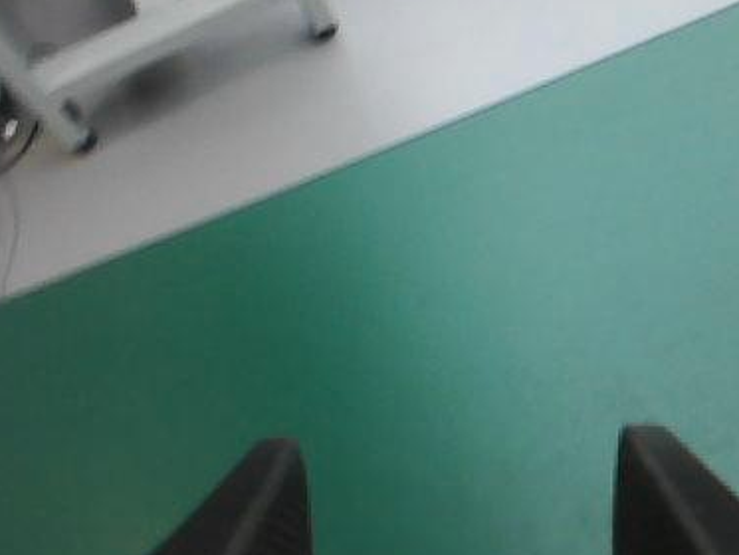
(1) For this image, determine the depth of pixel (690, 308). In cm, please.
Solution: around 49.4 cm
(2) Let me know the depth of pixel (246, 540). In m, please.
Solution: around 0.094 m
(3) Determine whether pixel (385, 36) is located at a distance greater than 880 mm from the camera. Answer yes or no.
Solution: yes
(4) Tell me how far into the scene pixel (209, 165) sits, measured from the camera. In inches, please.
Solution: around 61.4 in
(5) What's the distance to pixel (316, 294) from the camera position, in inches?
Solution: around 23.1 in
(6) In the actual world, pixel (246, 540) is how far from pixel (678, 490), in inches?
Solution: around 1.7 in
